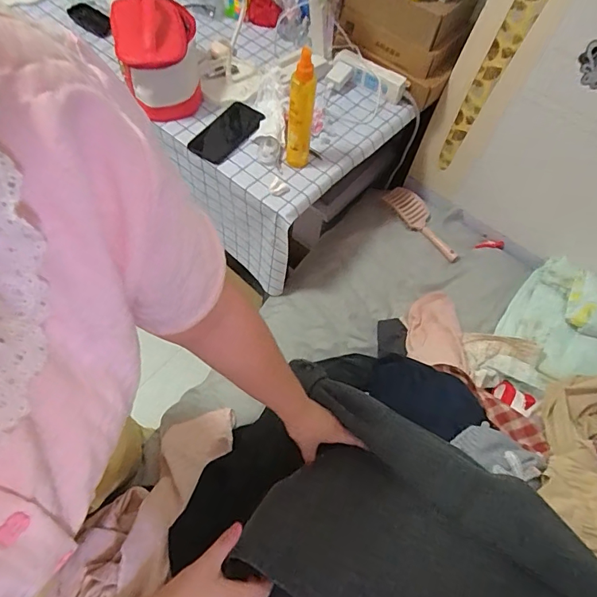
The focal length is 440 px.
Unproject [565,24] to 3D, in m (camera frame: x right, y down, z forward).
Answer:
(0.445, -0.458, 0.739)

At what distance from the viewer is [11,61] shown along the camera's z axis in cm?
18.2

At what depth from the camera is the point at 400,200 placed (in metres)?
1.064

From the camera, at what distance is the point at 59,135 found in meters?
0.196

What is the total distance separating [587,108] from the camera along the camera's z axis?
2.687 ft

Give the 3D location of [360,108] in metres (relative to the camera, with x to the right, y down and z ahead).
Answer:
(0.131, -0.399, 0.930)

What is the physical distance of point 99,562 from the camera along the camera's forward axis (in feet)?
2.176

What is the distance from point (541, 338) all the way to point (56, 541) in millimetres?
932

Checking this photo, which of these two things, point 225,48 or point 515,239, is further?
point 515,239

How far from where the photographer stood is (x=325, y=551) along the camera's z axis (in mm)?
498

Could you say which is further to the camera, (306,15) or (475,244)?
(475,244)

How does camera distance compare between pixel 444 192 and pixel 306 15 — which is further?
pixel 444 192

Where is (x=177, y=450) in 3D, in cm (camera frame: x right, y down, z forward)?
(-21.5, 27.2, 78.9)

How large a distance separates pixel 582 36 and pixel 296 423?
31.64 inches

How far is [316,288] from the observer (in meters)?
1.000

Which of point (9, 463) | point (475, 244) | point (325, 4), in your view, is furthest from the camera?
point (475, 244)

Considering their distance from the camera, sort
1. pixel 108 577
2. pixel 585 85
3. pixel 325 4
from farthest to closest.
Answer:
pixel 325 4 → pixel 585 85 → pixel 108 577

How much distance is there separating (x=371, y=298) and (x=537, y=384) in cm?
37.5

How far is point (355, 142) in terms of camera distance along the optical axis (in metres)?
0.875

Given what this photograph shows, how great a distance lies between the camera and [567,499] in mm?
589

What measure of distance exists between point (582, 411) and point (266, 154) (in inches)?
28.49

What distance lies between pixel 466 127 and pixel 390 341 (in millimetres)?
489

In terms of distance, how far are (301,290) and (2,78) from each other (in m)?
0.825
